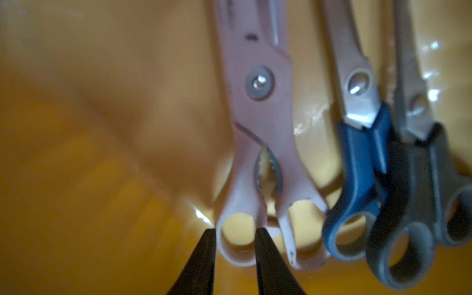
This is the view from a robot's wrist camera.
Query: Right or left: which way to slide the gripper toward the shallow yellow plastic box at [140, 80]? Tell me briefly.
Result: From what I can see, left.
Query: Right or left: which way to slide the gripper toward the blue scissors at [364, 128]? Tell me briefly.
Result: From what I can see, right.
Query: Right or left: which way to slide the gripper toward the dark-blue-handled scissors at [428, 189]? Tell me briefly.
Result: From what I can see, right.
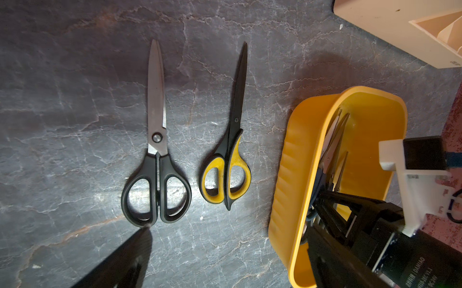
Query: Right or left: which way to slide the gripper toward the yellow storage box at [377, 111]? Tell me briefly.
Result: From what I can see, right.
Query: Right or left: which way to slide the gripper toward the black scissors at [157, 152]? Tell me briefly.
Result: From what I can see, left.
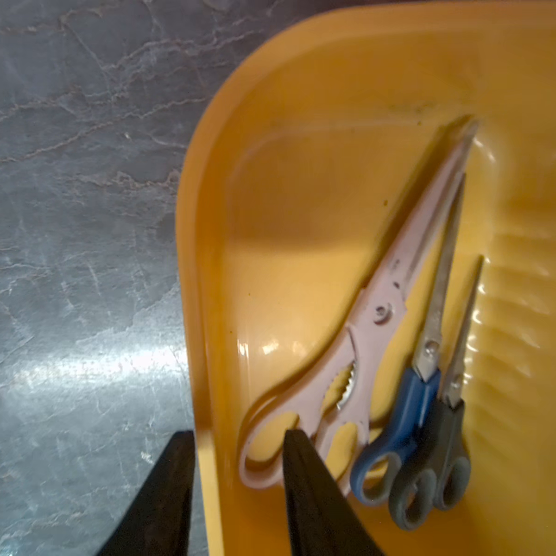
Query: Right or left: which way to slide the gripper toward the shallow yellow plastic box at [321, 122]? Tell me briefly.
Result: From what I can see, right.
Query: Right or left: which way to slide the gripper toward the blue-handled scissors at [393, 446]? Tell me briefly.
Result: From what I can see, right.
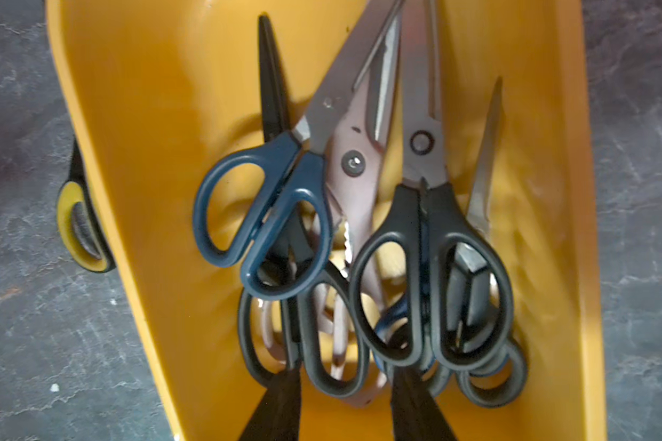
Query: Right or left: which way to slide the gripper toward the black-handled steel scissors at [292, 254]? Tell me briefly.
Result: From what I can see, left.
